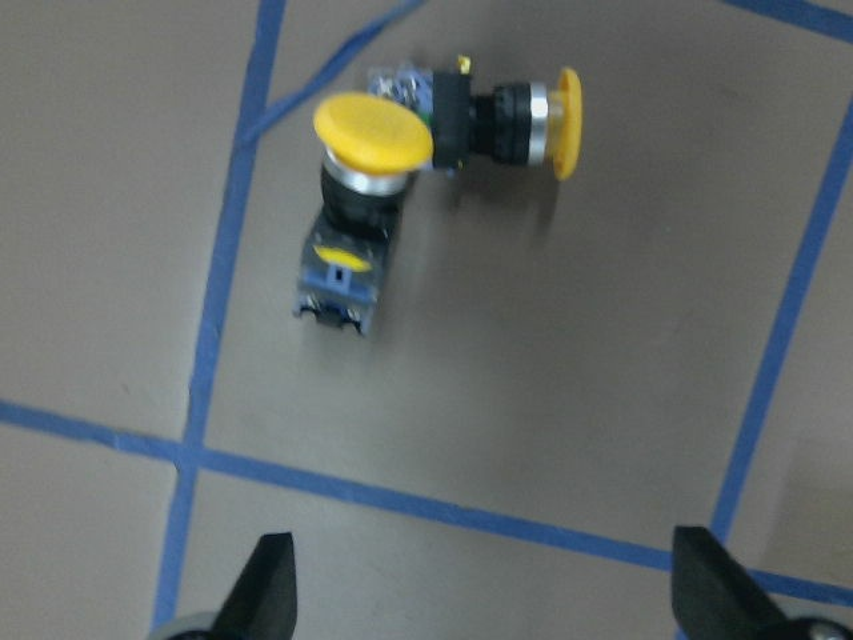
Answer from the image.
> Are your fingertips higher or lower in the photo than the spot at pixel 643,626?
higher
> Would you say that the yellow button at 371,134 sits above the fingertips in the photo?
yes
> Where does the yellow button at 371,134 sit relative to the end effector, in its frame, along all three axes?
left: 1.3 inches, up: 4.6 inches and forward: 2.5 inches
